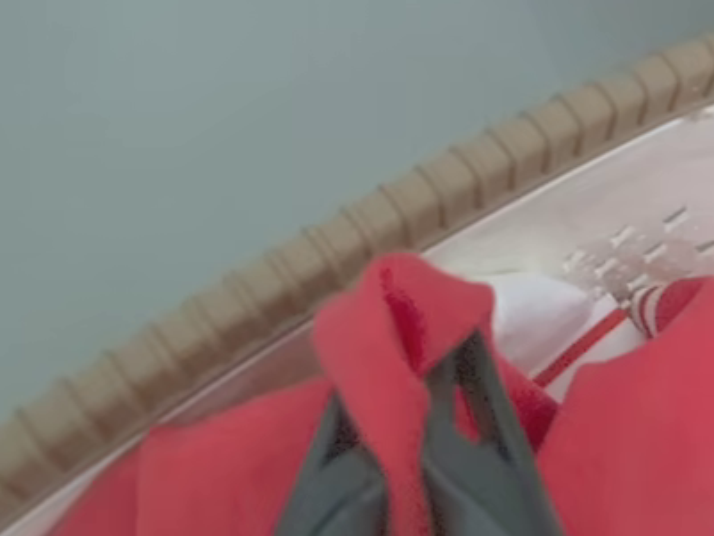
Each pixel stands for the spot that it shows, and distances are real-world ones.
- straight-line distance the spot at column 632, row 22 to the spot at column 490, row 38: 6 centimetres
- depth at the spot at column 632, row 22: 33 centimetres
- camera-to-spot at column 440, row 9 distance: 32 centimetres
- Distance (the spot at column 104, row 323, the spot at column 285, row 132): 9 centimetres
